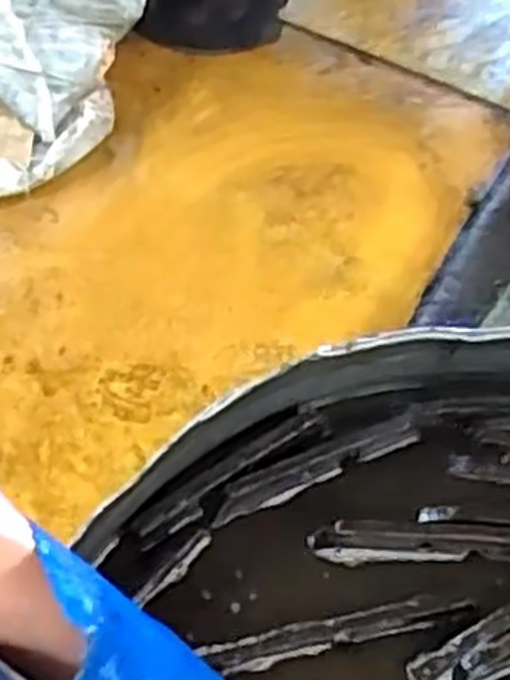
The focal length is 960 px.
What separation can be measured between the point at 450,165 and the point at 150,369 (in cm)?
53.8

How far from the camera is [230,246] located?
1204mm

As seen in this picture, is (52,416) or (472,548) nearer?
(472,548)

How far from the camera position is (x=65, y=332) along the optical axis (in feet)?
3.533

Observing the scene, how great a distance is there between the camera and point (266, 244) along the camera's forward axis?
3.968 ft

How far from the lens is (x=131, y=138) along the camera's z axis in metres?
1.283

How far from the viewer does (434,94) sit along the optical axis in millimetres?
1408

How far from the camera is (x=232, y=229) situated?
3.974ft

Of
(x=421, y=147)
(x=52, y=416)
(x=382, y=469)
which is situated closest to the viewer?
(x=382, y=469)

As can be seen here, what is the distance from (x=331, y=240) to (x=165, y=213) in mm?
217

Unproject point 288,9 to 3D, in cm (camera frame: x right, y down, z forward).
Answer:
(5.0, -51.9, 152.1)

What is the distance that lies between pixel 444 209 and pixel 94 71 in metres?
0.493

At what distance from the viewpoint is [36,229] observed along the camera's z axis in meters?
1.161

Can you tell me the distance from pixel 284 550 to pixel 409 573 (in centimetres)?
6.9

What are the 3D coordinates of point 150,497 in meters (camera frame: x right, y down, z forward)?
(-0.058, 0.087, 0.528)

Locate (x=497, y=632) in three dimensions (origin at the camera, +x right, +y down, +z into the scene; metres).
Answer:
(0.124, 0.152, 0.523)

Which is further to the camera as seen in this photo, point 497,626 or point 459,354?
point 459,354

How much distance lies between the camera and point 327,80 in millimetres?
1399

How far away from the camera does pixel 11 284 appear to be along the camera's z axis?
1.130 meters

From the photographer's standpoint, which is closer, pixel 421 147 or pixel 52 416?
pixel 52 416

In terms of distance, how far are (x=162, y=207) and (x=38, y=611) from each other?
90.1 cm

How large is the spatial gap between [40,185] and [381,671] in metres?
0.866

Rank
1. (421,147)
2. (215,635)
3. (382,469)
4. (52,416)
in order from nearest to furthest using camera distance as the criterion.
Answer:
(215,635) → (382,469) → (52,416) → (421,147)
